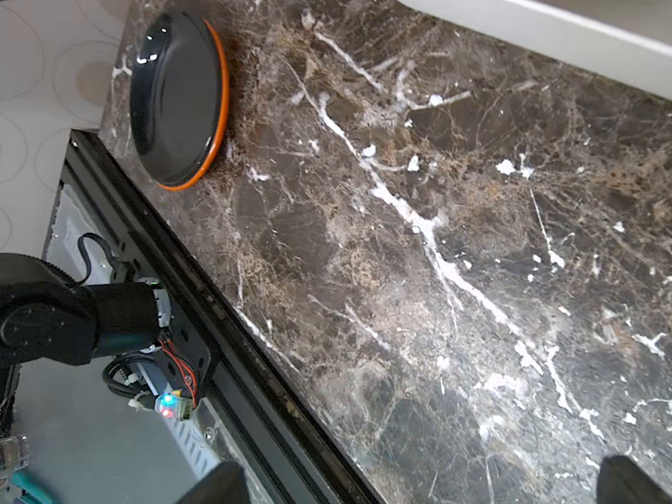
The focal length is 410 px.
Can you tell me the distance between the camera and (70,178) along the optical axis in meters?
0.64

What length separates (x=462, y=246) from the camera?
23.7cm

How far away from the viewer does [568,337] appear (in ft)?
0.64

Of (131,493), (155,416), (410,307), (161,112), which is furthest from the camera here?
(131,493)

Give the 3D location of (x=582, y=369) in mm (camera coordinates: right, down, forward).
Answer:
(126, 57, 189)

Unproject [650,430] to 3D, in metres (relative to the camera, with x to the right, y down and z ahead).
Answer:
(0.148, 0.080, 0.168)

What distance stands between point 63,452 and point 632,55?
771 mm

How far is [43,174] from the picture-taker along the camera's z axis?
650 mm

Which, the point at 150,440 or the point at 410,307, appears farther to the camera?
the point at 150,440

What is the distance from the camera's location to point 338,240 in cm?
30.7

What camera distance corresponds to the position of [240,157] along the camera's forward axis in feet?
1.28

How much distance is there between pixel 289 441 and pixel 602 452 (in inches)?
9.17

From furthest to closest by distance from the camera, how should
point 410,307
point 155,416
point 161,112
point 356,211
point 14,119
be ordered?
point 14,119 > point 155,416 > point 161,112 > point 356,211 > point 410,307

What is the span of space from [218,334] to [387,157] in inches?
9.05

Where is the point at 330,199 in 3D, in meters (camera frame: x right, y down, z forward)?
(-0.001, -0.036, 0.313)

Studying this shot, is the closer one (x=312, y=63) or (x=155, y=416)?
(x=312, y=63)

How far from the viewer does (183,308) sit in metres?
0.43

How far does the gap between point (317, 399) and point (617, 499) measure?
263 mm

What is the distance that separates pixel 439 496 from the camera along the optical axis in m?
0.25

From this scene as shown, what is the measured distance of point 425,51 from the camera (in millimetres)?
254

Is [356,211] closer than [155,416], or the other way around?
[356,211]

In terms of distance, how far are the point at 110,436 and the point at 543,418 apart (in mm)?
520

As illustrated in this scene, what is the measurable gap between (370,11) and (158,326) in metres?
0.33
